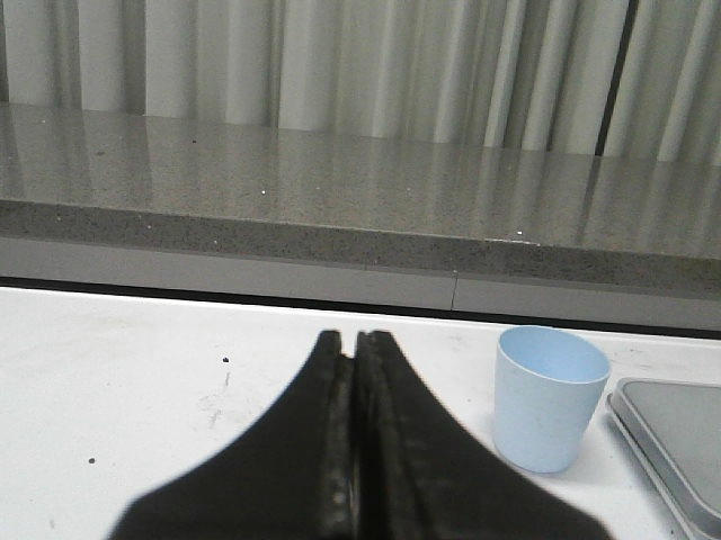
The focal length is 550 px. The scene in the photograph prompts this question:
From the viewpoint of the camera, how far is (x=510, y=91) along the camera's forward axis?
114.7 cm

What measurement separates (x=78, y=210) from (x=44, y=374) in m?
0.183

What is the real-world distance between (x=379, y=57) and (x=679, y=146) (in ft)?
2.178

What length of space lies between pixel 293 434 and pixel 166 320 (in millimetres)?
510

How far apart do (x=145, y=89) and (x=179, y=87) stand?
7.4 cm

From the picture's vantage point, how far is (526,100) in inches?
46.04

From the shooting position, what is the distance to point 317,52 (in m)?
1.111

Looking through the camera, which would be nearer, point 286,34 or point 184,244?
point 184,244

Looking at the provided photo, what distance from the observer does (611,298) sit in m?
0.599

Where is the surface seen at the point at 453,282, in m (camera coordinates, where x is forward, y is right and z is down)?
(0.596, 0.099, 0.041)

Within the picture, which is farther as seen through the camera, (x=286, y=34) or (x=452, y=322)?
(x=286, y=34)

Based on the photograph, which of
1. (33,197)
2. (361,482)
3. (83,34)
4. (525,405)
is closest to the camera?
(361,482)

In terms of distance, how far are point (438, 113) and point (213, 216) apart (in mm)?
707

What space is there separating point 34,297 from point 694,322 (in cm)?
70.6

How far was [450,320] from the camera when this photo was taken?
0.612 m

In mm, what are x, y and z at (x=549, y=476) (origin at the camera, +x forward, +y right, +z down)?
(390, 131, 162)

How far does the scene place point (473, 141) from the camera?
1.198m

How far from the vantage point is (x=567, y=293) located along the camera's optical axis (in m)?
0.597

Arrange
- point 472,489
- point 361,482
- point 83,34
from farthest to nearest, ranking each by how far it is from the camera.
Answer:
point 83,34
point 361,482
point 472,489

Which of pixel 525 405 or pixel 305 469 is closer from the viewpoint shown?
pixel 305 469

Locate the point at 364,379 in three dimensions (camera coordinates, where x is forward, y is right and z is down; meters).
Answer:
(0.109, 0.001, 0.027)

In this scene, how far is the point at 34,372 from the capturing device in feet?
1.479

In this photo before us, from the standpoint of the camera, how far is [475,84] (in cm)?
115.8
